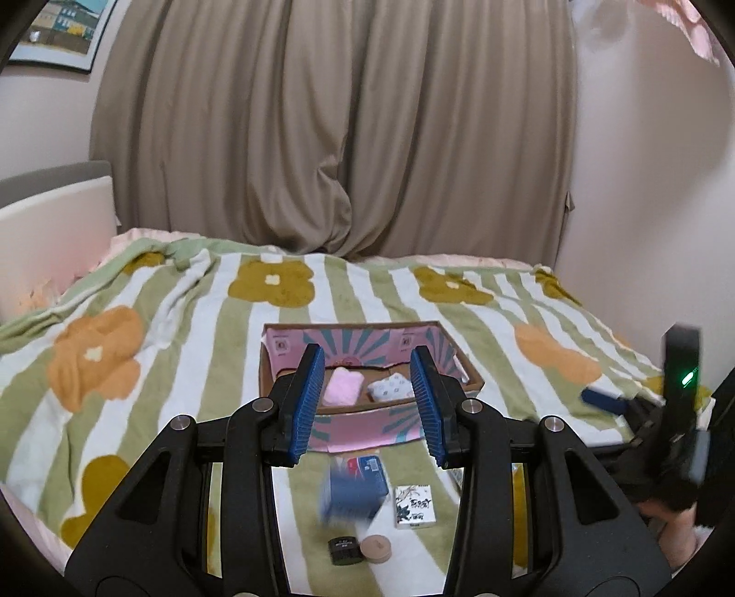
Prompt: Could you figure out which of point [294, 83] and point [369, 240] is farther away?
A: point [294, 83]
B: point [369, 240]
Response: B

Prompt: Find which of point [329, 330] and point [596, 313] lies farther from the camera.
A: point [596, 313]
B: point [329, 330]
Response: A

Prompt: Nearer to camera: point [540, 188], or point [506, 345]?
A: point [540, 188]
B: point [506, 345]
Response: B

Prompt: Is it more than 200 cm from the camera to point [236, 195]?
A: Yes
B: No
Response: B

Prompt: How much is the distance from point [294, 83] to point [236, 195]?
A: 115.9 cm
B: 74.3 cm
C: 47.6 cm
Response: C

